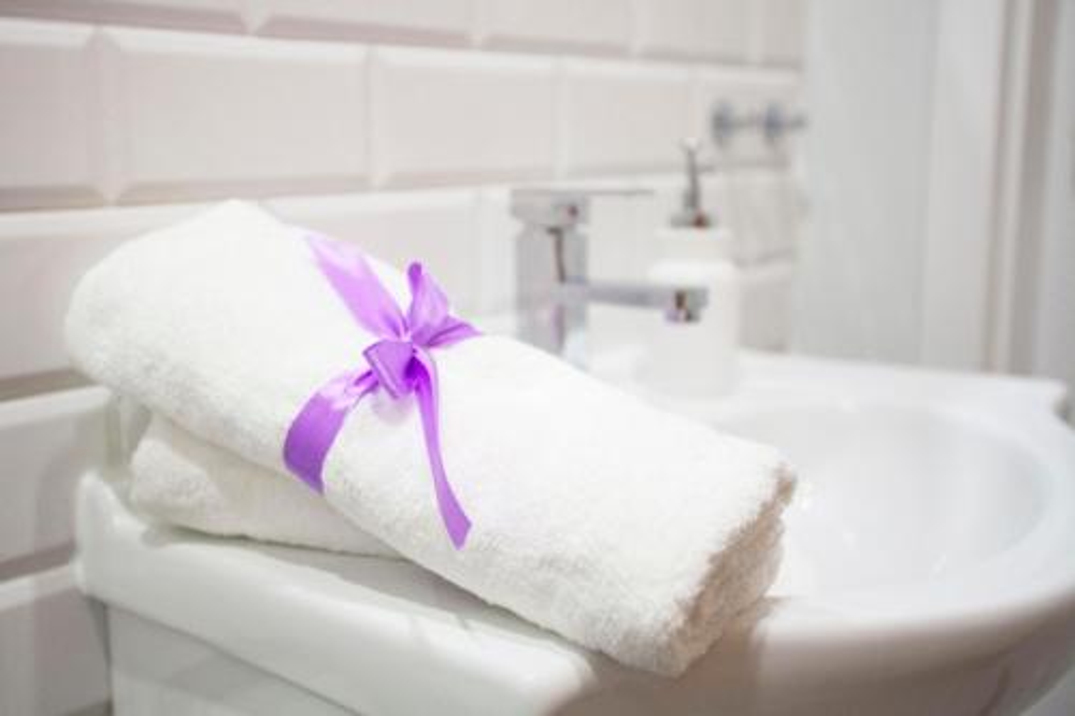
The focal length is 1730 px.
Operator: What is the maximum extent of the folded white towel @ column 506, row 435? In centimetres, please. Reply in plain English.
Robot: The actual length of the folded white towel @ column 506, row 435 is close to 31.5 centimeters.
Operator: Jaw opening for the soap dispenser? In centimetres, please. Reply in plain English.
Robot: The soap dispenser is roughly 5.6 centimeters across.
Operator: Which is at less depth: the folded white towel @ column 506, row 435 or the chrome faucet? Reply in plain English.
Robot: Out of the folded white towel @ column 506, row 435 and the chrome faucet, closest to the camera is the folded white towel.
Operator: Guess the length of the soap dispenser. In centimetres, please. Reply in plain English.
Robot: Physically, the soap dispenser is about 16.4 centimeters in length.
